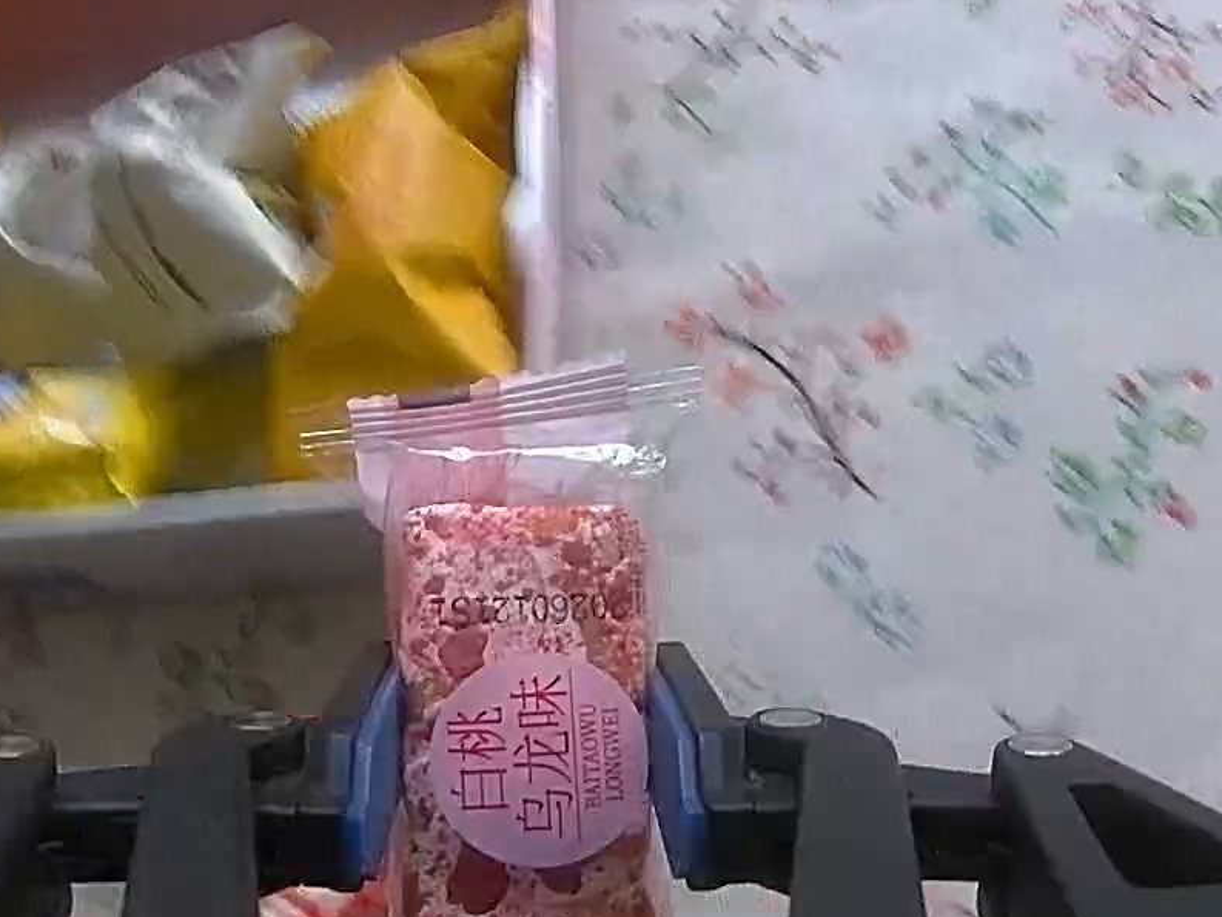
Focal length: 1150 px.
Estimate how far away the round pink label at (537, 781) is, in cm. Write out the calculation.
Actual size ≈ 2.4 cm
Edge pixels: (534, 653), (540, 866)
Apparent size = √((540 - 534)² + (866 - 653)²) = 213 px
Distance = focal length × actual size / apparent size = 1150 × 2.4 / 213 = 13.0 cm
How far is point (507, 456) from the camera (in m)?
0.142
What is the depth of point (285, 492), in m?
0.213
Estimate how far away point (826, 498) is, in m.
0.236
